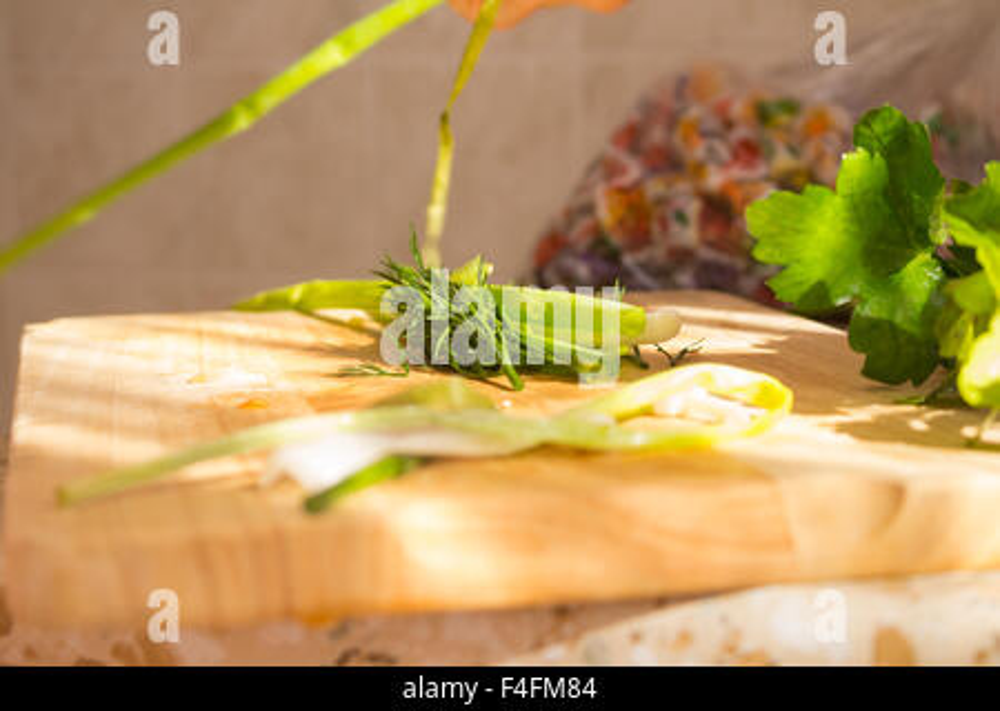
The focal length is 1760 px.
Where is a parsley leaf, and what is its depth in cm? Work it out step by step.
Location: (867, 245)
Edges: (858, 123), (883, 381)
Apparent size = sqrt((883 - 858)**2 + (381 - 123)**2) = 259 px
True size ~ 7.2 cm
Distance = focal length * true size / apparent size = 1760 * 7.2 / 259 = 48.9 cm
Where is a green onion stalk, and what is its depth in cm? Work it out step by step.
Location: (492, 432)
Edges: (58, 492), (785, 398)
Apparent size = sqrt((785 - 58)**2 + (492 - 398)**2) = 733 px
True size ~ 17.7 cm
Distance = focal length * true size / apparent size = 1760 * 17.7 / 733 = 42.5 cm
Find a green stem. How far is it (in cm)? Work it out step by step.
Location: (361, 481)
Edges: (305, 507), (418, 458)
Apparent size = sqrt((418 - 305)**2 + (507 - 458)**2) = 123 px
True size ~ 2.8 cm
Distance = focal length * true size / apparent size = 1760 * 2.8 / 123 = 40.1 cm
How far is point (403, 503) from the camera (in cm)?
39.4
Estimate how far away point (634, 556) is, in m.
0.40
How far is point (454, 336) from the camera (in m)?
0.53
